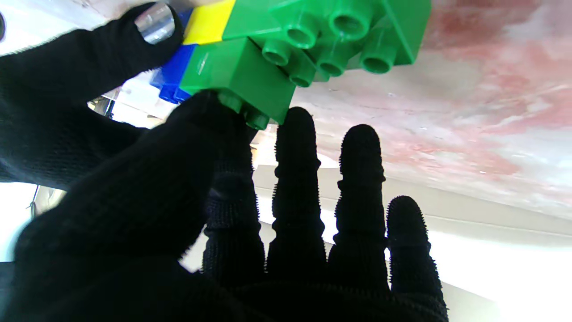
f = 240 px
Camera distance of point (260, 177)?
57.0 centimetres

Is point (307, 215) in excess of 30 centimetres from the lens?
nope

the larger green brick @ (358, 31) or the yellow brick @ (208, 22) nearer to camera
the larger green brick

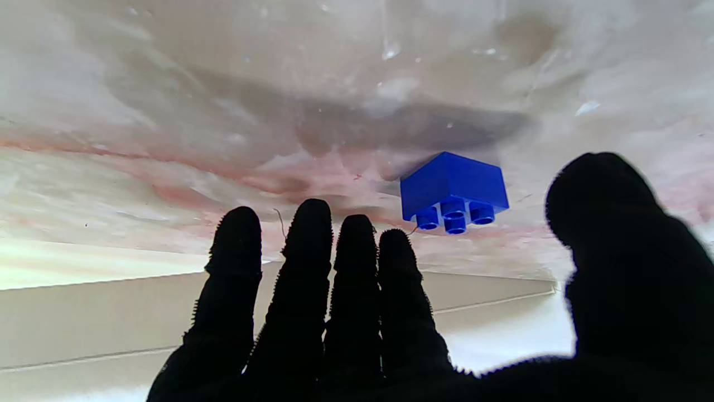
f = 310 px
Camera distance of point (225, 156)?
13.5 centimetres

Is the small blue toy brick @ (453, 193) in excess of 7 centimetres from the lens?
yep

point (366, 91) or point (447, 307) nearer to camera
point (366, 91)

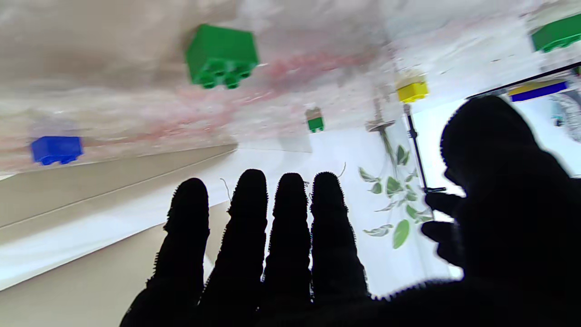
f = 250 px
Camera distance of the brick @ (221, 56)?
13.0 centimetres

Is point (84, 279) in excess of 60 centimetres from the lens?
nope

point (382, 146) or point (184, 103) nearer to camera
point (184, 103)

